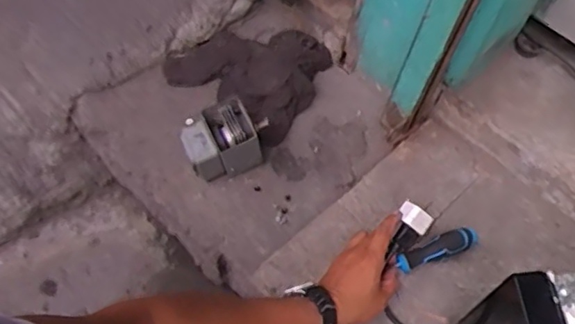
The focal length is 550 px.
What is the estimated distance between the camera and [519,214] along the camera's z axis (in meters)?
0.807

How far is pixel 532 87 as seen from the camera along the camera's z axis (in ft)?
2.829

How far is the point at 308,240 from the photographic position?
74.8 centimetres

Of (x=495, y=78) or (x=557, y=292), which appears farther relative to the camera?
(x=495, y=78)

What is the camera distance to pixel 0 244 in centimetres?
90.7

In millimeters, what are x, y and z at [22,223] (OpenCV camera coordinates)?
(-435, 101, 907)

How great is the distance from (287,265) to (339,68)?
41.2 cm

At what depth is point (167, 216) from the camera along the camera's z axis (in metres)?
0.869

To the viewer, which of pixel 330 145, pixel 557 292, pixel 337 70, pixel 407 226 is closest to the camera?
pixel 557 292

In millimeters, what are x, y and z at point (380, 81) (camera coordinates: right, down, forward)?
(163, -140, 960)

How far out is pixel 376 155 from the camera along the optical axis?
2.917 feet

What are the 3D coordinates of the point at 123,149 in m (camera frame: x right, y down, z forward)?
(-0.254, -0.019, 0.854)

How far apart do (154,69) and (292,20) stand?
273 mm

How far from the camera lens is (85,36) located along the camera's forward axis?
0.979 m

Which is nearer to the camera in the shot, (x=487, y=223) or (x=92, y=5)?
(x=487, y=223)

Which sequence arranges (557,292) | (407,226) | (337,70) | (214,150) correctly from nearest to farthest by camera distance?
(557,292), (407,226), (214,150), (337,70)

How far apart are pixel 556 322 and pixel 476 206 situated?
1.204 feet

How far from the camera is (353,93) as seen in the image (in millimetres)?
975

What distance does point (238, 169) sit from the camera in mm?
822

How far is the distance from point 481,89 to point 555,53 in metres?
0.153

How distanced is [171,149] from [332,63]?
0.346 meters

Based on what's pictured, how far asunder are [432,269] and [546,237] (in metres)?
0.184
